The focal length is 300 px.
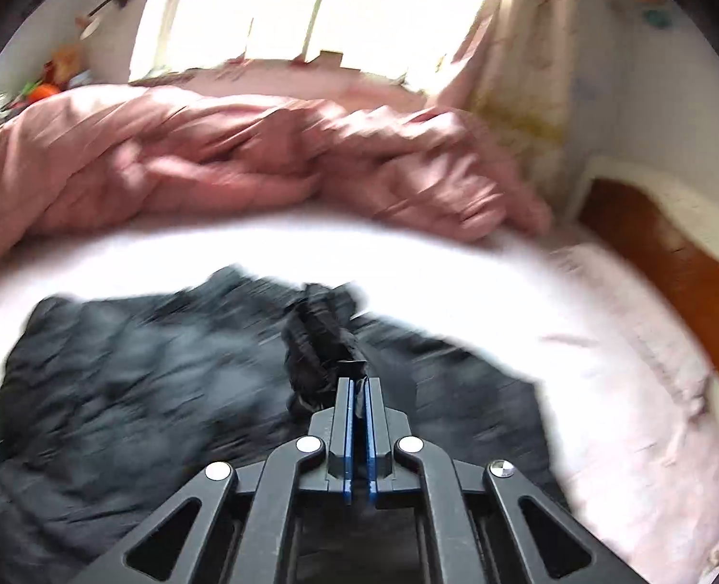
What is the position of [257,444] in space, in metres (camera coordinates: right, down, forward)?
(-0.069, 0.102, 0.172)

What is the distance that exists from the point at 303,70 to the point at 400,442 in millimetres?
1231

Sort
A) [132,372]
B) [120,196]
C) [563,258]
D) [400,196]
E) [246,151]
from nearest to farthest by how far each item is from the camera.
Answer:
[132,372] → [120,196] → [246,151] → [400,196] → [563,258]

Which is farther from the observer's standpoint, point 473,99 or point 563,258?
point 473,99

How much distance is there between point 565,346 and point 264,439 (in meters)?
0.457

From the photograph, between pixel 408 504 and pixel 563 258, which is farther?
pixel 563 258

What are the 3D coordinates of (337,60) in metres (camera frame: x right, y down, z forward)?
(-0.084, -0.903, 0.884)

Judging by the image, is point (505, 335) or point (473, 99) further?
point (473, 99)

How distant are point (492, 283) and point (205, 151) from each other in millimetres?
607

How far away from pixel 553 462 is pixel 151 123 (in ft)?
2.541

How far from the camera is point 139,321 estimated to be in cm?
23.1

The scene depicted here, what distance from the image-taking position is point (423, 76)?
101.0 cm

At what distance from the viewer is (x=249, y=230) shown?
456 millimetres

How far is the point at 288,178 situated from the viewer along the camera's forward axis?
55.3 cm

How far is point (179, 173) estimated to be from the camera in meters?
0.417

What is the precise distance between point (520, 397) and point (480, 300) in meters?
0.214

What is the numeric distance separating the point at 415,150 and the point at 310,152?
0.242m

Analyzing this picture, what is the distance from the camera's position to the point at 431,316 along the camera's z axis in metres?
0.379

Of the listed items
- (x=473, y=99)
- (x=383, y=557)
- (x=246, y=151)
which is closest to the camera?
(x=383, y=557)

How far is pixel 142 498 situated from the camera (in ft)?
0.362

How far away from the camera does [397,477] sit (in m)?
0.066

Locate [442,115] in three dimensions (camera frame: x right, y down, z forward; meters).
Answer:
(0.244, -0.524, 0.736)

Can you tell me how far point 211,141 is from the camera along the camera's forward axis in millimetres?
482
